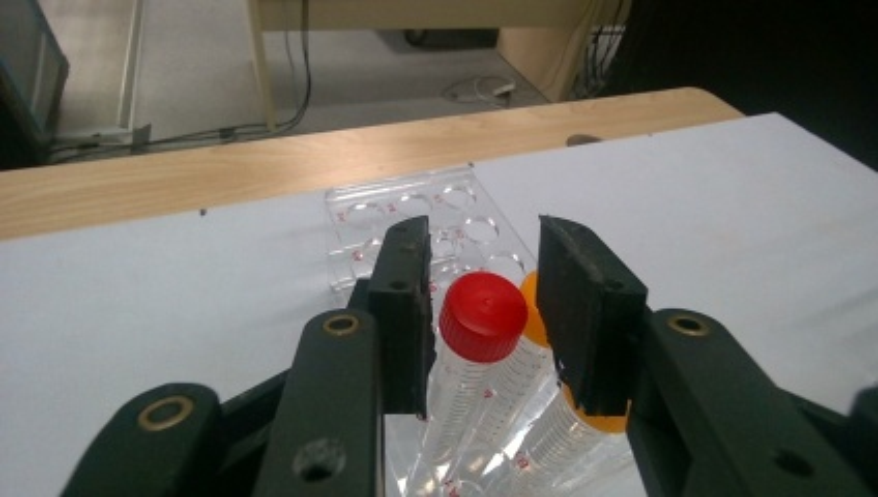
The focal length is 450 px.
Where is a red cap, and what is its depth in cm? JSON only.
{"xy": [483, 317], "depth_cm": 9.4}
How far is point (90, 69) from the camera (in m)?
1.658
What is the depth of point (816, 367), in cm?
26.8
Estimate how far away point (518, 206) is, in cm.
33.8
